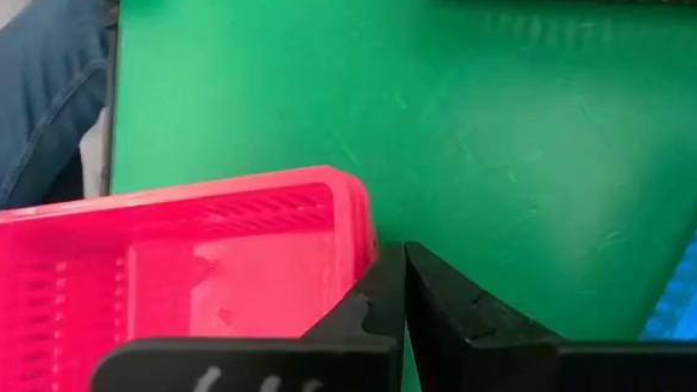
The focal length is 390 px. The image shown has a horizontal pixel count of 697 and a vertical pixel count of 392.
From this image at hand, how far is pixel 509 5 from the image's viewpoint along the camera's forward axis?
0.156 metres

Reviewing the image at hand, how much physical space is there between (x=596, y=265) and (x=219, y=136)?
18.1 cm

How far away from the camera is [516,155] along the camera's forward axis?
5.89 inches

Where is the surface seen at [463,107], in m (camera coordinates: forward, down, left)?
(0.160, -0.037, -0.047)

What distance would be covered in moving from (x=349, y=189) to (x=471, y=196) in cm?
7.3

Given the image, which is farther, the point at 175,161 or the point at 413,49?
the point at 175,161

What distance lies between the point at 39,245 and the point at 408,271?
0.163 metres

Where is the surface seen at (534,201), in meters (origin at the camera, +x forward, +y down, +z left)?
(0.145, 0.002, -0.070)

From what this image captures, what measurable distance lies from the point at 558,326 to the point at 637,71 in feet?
0.315

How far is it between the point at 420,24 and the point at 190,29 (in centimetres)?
13.5

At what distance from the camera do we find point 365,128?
0.176 meters

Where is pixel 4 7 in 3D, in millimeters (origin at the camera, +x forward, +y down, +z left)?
(1721, -803, 1468)

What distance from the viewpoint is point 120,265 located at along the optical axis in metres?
0.200

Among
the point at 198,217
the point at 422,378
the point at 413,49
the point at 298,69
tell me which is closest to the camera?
the point at 422,378

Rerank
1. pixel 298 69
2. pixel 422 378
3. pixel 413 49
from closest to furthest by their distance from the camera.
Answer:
pixel 422 378 < pixel 413 49 < pixel 298 69

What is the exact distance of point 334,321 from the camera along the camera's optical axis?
64 mm

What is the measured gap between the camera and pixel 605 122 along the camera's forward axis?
0.454ft

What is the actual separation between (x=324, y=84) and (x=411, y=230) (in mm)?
81

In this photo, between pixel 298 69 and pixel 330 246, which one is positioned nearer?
pixel 330 246

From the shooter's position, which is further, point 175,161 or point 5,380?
point 175,161

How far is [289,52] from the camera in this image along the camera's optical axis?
197mm

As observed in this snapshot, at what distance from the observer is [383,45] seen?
17.7 cm

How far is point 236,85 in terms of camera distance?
20.8 cm
